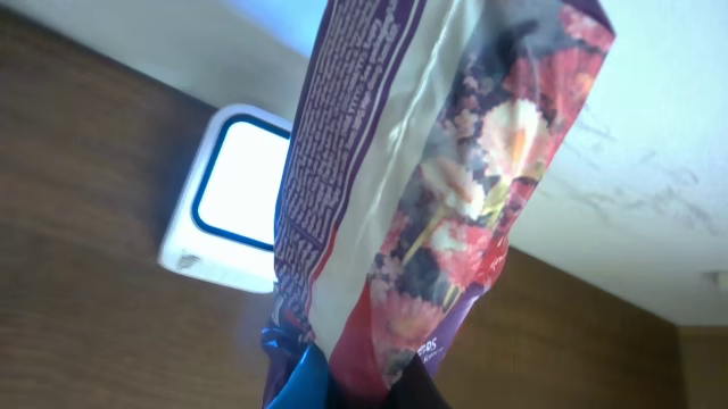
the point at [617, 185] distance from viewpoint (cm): 32.5
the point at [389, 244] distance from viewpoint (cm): 6.7
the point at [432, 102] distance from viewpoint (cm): 6.3
